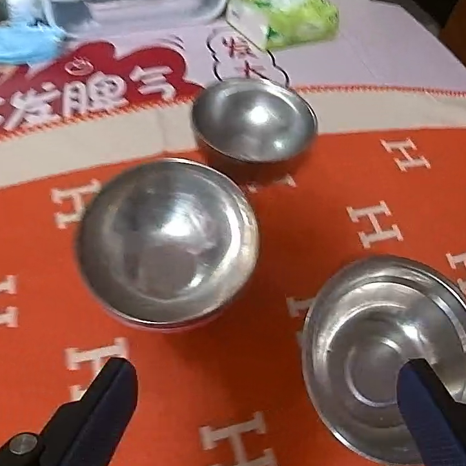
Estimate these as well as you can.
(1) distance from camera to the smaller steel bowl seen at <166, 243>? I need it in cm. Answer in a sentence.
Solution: The camera sees the smaller steel bowl seen at <166, 243> at a depth of 28 centimetres.
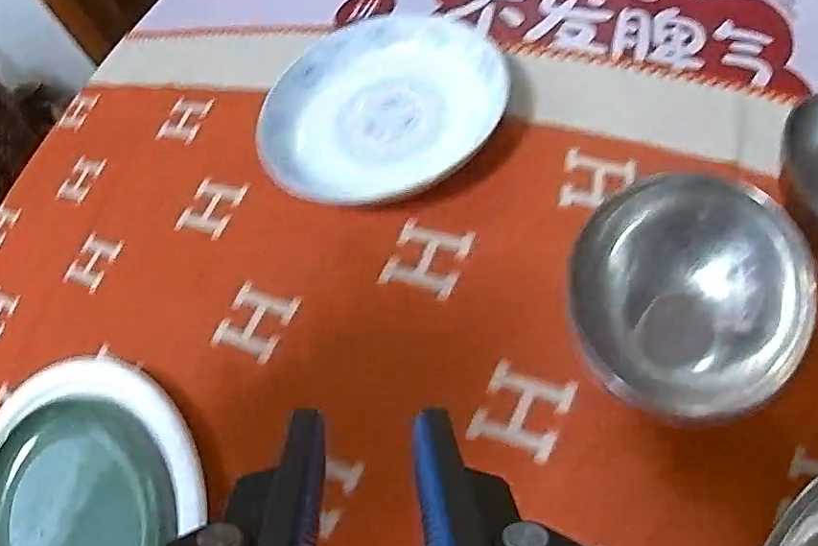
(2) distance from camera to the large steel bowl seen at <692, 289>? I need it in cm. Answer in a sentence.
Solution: The camera sees the large steel bowl seen at <692, 289> at a depth of 26 centimetres.
